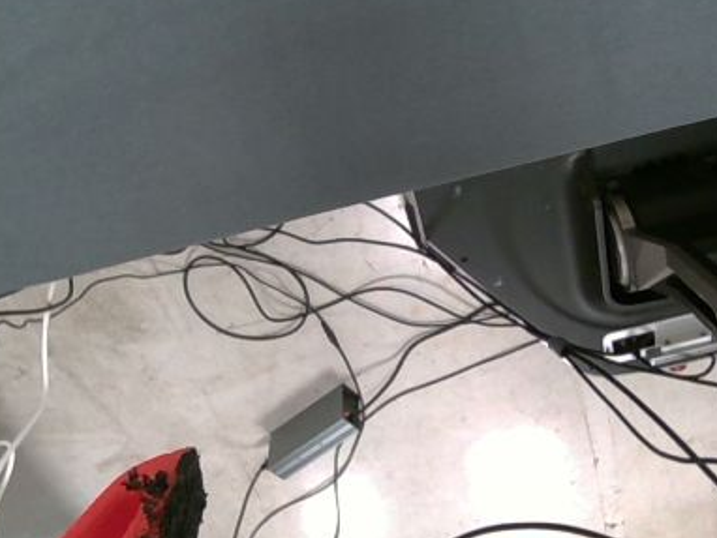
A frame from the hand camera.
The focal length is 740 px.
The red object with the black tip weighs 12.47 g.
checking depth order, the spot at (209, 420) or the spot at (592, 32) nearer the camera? spot at (592, 32)
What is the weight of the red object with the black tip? 12.47 g
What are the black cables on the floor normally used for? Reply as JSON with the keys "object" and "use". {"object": "black cables", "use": "carrying electrical power or data between devices"}
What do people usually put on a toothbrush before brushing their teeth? Toothpaste
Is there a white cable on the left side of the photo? Yes, a white cable is visible on the left.
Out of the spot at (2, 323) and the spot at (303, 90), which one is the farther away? spot at (2, 323)
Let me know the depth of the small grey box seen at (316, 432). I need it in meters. 1.52
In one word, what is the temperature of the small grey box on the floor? Unknown
